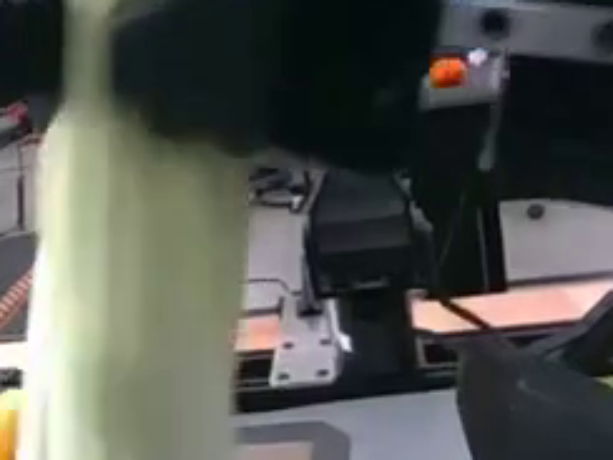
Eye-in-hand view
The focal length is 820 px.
point 290,410 further than 1.1 m from cam
=> no
What is the distance between the camera and point 418,383? Report lengths in meters.
=> 0.615 m
From where this photo was taken, how far away is point 476,317? Report lengths in meters.
=> 0.682 m
I'm wondering how far point 290,410 is from point 347,56. Report lengths in meters.
=> 0.498 m
For the log: distance between point 418,383 and point 202,1? Report lengths in meters.
=> 0.533 m
distance from camera to point 347,56? Report lengths in meters.
=> 0.139 m
